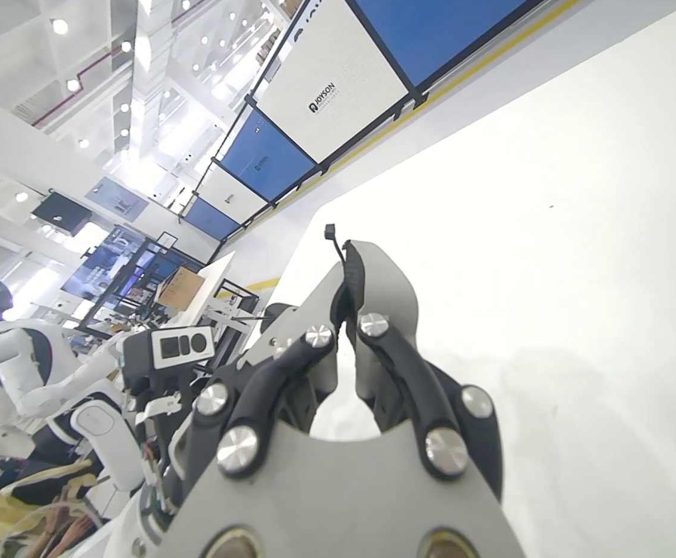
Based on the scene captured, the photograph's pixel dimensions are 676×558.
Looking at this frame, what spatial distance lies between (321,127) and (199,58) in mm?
3813

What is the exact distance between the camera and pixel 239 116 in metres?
2.67

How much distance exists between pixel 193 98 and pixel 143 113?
2.918 feet

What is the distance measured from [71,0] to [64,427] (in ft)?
16.40

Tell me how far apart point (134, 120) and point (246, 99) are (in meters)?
3.65

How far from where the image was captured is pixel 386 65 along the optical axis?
189.6cm

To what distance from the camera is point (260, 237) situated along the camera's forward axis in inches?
130.77

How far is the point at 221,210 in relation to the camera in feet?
13.19

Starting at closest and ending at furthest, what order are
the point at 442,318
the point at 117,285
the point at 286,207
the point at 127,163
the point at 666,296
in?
the point at 666,296 < the point at 442,318 < the point at 117,285 < the point at 286,207 < the point at 127,163

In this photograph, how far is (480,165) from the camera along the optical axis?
33.8 centimetres

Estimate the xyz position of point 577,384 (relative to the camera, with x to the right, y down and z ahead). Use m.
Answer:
(0.158, 0.068, 0.172)

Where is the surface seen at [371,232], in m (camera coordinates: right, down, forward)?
(0.062, -0.081, 0.460)

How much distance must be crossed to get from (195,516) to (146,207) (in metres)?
5.43

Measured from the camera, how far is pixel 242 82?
4794mm

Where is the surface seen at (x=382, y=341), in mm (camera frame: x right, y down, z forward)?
(14, 18, 81)

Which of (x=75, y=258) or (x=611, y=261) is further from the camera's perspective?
(x=75, y=258)

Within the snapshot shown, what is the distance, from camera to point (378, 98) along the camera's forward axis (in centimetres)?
211.6

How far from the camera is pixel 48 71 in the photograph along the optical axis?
12.368 feet

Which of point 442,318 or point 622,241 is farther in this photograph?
point 442,318

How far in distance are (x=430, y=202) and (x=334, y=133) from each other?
2.46 metres

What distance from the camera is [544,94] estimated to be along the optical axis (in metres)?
0.31

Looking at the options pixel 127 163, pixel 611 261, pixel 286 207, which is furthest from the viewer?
pixel 127 163

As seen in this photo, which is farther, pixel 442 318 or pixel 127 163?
pixel 127 163
